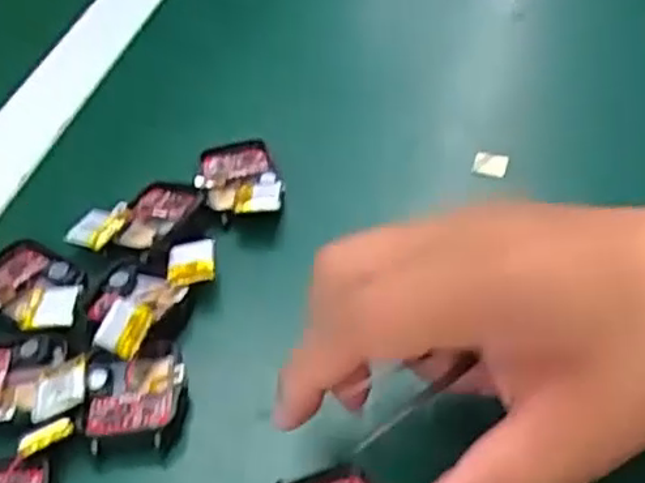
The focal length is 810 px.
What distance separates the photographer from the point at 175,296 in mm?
324

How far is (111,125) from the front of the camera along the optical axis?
63.4 cm

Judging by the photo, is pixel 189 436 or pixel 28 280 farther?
pixel 28 280

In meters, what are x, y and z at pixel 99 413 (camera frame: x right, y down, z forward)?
(-0.080, 0.062, 0.291)

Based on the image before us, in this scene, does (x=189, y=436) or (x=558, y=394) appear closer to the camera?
(x=558, y=394)

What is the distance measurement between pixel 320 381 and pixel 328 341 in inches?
0.49

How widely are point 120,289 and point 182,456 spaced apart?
0.263 feet

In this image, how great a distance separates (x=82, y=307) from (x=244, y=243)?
0.08 meters

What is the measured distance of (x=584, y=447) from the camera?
0.22m

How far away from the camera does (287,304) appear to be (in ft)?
1.15

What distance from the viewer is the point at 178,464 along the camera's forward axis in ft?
0.94

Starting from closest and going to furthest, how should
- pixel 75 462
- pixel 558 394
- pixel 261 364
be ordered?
pixel 558 394
pixel 75 462
pixel 261 364

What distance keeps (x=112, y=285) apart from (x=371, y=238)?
0.13m

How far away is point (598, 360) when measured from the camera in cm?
21.8

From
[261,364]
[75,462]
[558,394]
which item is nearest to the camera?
[558,394]

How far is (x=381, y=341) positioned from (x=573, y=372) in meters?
0.05

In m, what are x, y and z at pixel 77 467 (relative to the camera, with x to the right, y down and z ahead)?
(-0.085, 0.079, 0.279)

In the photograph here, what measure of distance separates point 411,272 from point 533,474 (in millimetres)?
65

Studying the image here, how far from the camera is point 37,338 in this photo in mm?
313

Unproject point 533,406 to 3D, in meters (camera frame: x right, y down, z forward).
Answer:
(0.058, 0.046, 0.221)

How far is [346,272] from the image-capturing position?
250mm

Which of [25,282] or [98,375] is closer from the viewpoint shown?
[98,375]

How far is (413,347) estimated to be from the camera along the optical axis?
0.748 ft
